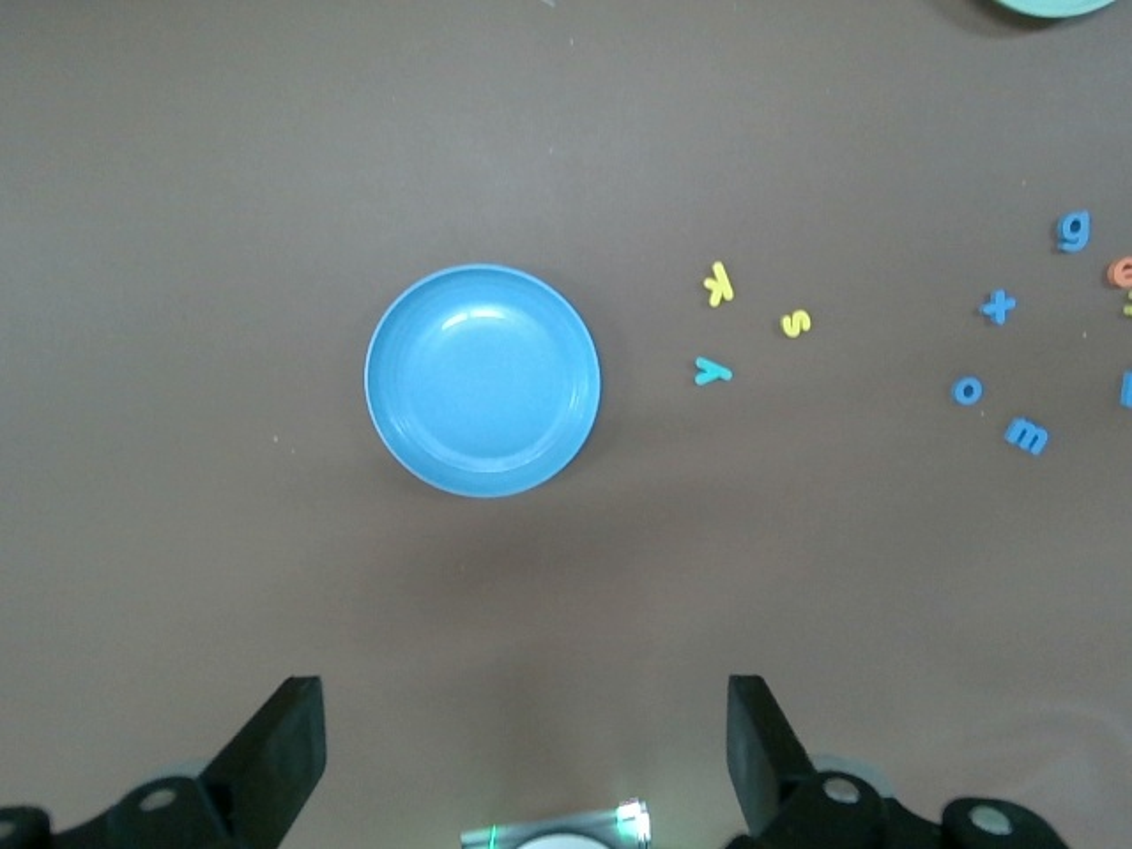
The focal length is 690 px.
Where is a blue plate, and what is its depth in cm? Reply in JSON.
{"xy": [481, 377], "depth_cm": 59.7}
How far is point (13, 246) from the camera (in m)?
0.559
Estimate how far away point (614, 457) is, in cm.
62.5
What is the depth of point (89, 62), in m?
0.534
